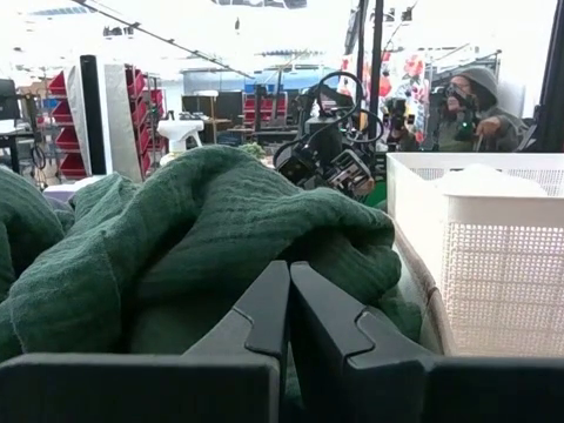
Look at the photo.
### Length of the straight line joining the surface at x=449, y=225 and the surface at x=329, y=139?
The surface at x=449, y=225 and the surface at x=329, y=139 sit about 13.3 in from each other.

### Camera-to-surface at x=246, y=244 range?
From the viewpoint of this photo, the surface at x=246, y=244 is 6.2 in away.

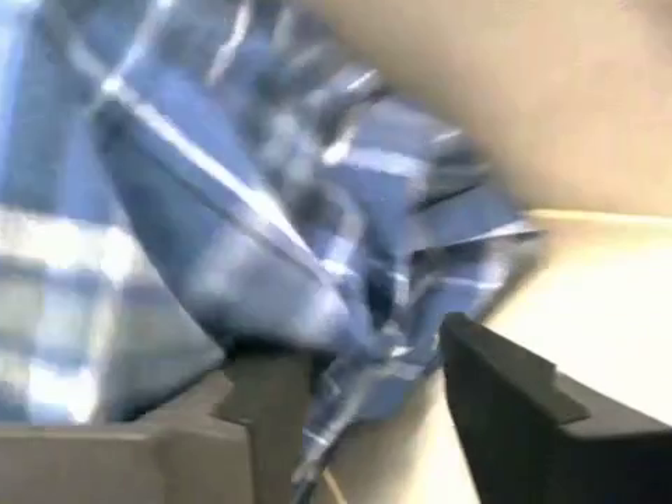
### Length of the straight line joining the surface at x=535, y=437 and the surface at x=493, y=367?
The surface at x=535, y=437 and the surface at x=493, y=367 sit about 0.6 in from each other.

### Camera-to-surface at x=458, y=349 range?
From the viewpoint of this photo, the surface at x=458, y=349 is 3.5 in away.

